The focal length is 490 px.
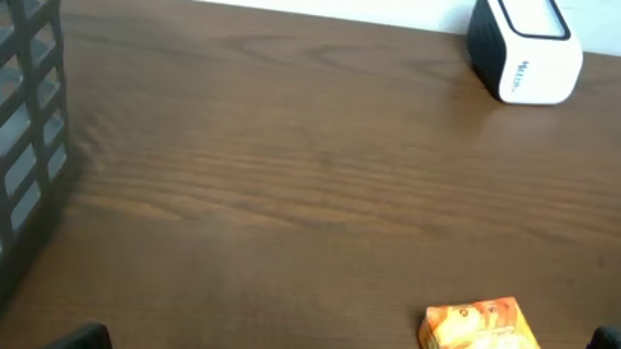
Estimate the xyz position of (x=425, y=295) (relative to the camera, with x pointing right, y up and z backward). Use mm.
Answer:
(72, -75, -302)

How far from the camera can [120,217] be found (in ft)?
1.042

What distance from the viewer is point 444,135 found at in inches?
17.28

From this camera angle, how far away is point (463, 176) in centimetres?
39.8

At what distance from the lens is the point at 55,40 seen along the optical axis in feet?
0.806

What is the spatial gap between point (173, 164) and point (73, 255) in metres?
0.096

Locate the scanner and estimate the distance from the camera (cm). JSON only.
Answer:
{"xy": [523, 41], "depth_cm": 45.1}

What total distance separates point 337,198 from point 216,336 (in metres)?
0.136

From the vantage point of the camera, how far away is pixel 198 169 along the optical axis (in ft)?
1.185

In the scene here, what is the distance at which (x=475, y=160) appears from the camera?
1.369ft

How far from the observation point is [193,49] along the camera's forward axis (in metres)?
0.492

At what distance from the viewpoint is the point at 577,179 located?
41.7 cm

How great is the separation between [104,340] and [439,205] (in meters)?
0.304

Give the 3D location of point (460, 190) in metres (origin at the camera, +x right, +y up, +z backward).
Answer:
(0.120, -0.013, -0.384)

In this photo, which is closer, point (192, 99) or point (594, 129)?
point (192, 99)

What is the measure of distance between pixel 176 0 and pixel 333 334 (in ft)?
1.466

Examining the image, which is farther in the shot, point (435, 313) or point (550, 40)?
point (550, 40)

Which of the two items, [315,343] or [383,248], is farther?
[383,248]
